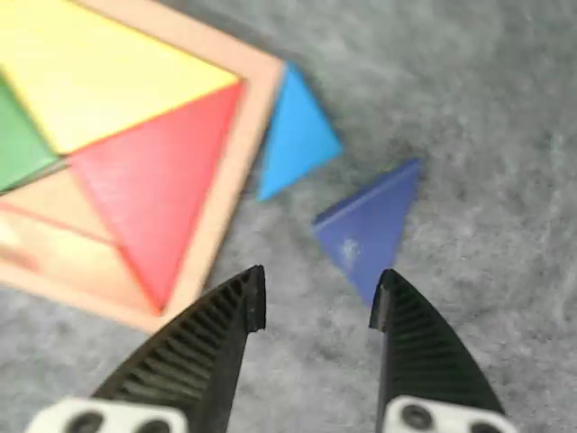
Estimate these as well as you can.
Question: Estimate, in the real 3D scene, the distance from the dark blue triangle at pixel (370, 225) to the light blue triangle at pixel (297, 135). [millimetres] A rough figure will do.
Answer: 45 millimetres

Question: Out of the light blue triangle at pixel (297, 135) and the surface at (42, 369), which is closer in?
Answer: the light blue triangle at pixel (297, 135)

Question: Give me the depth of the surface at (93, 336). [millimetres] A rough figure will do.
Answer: 189 millimetres

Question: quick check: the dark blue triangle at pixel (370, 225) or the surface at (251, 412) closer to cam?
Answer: the dark blue triangle at pixel (370, 225)

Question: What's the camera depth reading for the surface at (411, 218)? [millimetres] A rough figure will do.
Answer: 162 millimetres

